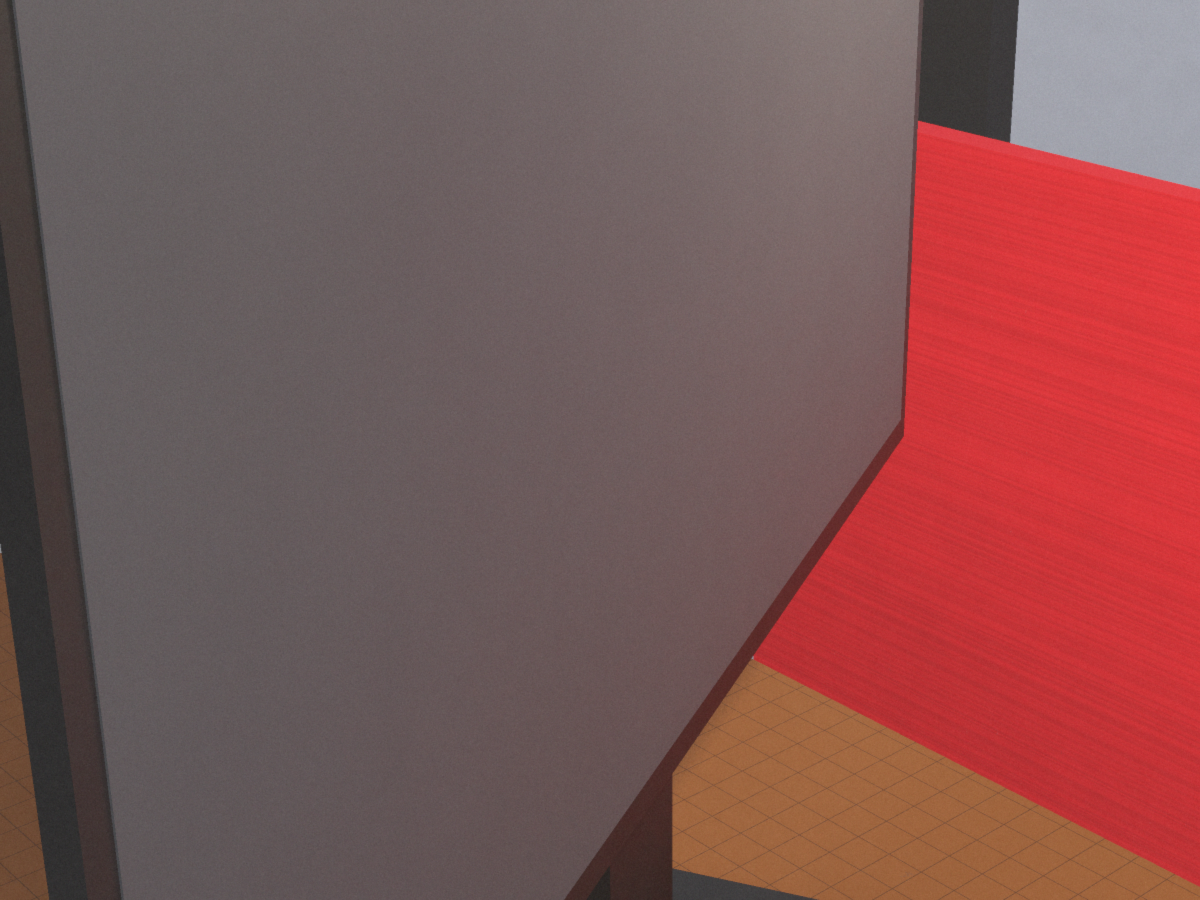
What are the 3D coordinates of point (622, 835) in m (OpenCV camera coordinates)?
(0.007, 0.112, 0.623)

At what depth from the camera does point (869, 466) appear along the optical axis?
851mm

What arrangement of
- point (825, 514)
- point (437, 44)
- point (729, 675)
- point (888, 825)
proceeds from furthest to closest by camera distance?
1. point (888, 825)
2. point (825, 514)
3. point (729, 675)
4. point (437, 44)

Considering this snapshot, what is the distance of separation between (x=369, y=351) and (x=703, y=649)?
0.267 m

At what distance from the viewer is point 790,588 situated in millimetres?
762

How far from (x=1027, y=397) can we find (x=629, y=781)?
70.6cm

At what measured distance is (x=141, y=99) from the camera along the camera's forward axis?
0.343 meters

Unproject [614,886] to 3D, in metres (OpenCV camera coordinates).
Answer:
(0.004, 0.132, 0.653)

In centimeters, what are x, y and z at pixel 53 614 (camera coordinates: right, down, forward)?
(-8.6, 2.6, 34.0)

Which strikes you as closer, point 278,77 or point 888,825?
point 278,77

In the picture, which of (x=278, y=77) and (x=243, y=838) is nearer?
(x=278, y=77)

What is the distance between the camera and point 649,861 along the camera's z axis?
0.682 metres

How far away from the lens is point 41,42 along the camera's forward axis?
317mm

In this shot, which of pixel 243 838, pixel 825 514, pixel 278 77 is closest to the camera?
pixel 278 77

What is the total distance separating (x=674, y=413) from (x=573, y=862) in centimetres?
12.9

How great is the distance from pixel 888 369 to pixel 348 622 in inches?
17.95

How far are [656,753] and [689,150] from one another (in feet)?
0.589

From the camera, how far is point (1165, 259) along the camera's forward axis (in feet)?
3.835

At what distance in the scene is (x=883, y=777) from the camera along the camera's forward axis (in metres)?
0.884

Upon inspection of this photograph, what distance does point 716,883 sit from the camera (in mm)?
799

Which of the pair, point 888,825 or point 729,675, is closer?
point 729,675

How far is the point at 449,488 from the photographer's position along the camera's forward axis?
0.475 m

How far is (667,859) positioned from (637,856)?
3.3 centimetres
